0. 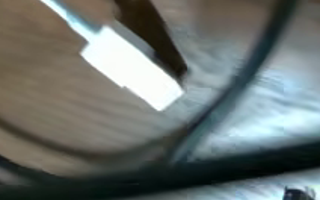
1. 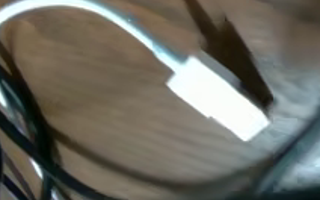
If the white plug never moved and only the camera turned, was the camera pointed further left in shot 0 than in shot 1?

no

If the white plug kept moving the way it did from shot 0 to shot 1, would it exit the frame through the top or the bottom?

the bottom

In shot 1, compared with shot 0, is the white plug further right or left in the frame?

right

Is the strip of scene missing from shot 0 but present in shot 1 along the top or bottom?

top

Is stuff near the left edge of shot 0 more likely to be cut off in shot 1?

no

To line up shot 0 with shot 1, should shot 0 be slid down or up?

down

